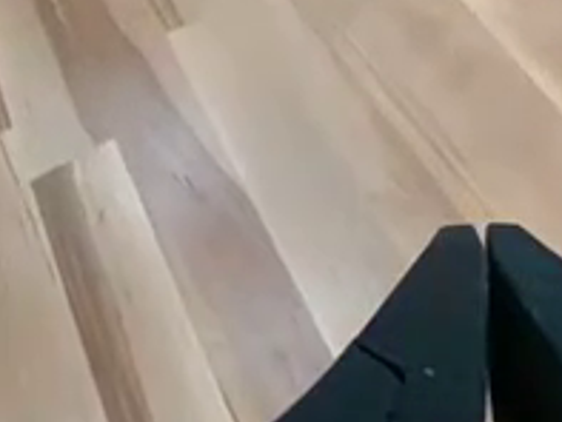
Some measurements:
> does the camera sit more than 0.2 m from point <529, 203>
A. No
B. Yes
B
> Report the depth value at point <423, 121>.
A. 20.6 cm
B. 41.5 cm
B
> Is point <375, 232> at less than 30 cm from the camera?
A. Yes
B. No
B
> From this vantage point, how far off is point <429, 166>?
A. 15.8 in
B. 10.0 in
A
